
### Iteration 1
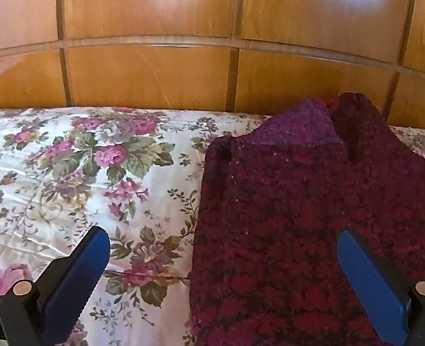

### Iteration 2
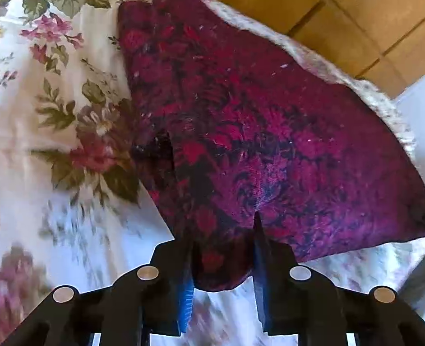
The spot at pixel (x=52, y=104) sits 16.4 cm from the camera.
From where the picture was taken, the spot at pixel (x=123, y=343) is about 5.3 cm away.
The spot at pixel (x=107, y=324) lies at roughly 5.8 cm from the camera.
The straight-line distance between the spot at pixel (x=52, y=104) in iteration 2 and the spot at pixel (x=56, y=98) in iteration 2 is 0.6 cm.
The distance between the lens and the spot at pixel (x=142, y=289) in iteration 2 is 7.1 cm.
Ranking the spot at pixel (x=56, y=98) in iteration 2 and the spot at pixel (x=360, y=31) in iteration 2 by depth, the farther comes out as the spot at pixel (x=360, y=31) in iteration 2.
